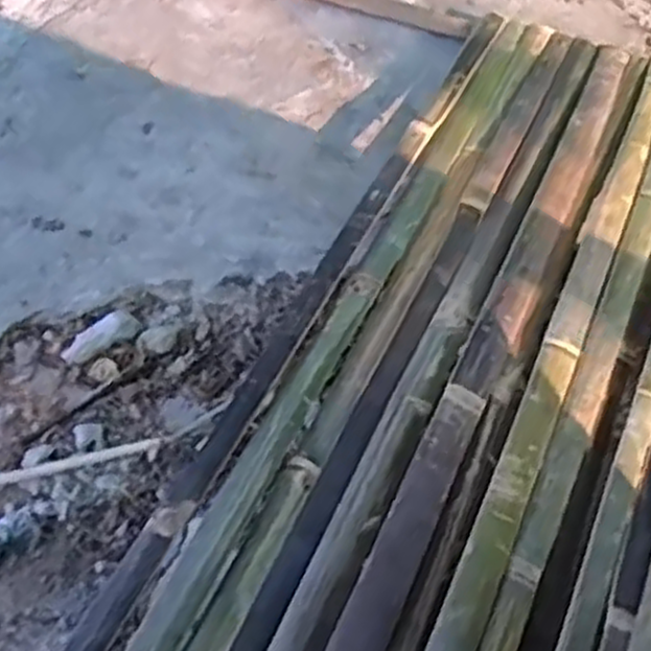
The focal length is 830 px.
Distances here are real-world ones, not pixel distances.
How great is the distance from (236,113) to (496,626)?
0.622 metres

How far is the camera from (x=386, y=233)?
0.786 meters

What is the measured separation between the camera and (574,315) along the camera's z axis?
719mm

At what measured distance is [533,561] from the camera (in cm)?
60.1

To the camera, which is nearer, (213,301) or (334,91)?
(213,301)

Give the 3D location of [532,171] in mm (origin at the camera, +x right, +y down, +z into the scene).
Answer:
(208, -155, 814)

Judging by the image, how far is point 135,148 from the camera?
930 mm

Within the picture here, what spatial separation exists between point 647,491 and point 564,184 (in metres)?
0.316

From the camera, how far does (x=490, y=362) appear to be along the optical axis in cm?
67.8

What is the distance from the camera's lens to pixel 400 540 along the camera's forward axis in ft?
1.970

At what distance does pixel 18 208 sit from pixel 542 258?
54.7 centimetres

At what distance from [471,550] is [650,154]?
1.521ft

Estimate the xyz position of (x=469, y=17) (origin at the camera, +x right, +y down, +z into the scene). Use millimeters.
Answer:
(182, -391, 1015)

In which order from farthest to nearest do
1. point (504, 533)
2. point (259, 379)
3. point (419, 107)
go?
point (419, 107), point (259, 379), point (504, 533)

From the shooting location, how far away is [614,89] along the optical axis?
2.891ft

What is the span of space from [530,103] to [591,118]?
6.9 centimetres

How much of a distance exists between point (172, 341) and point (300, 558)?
272 millimetres

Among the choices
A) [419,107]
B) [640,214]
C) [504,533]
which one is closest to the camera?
[504,533]

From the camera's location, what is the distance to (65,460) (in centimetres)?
72.2

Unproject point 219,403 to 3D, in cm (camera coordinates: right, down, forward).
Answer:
(-9.4, 7.0, 75.6)

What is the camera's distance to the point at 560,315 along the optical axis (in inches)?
28.35

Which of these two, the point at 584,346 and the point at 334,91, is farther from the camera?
the point at 334,91
